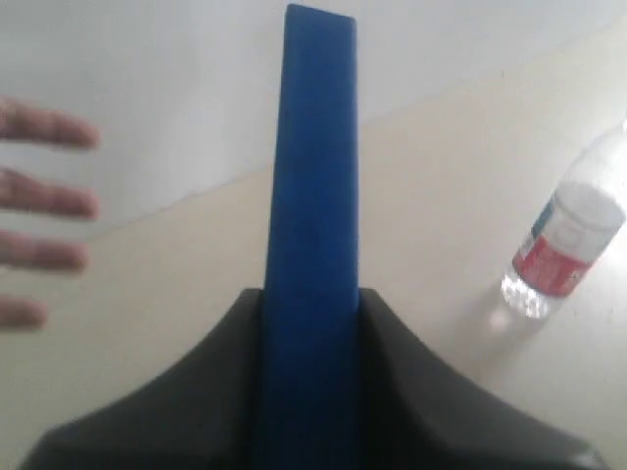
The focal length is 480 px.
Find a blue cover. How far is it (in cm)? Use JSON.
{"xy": [308, 428], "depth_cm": 9.9}
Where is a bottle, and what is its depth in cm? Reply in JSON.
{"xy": [582, 215], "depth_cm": 42.7}
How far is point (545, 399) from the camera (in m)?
0.43
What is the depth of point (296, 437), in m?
0.10
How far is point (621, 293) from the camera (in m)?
0.55
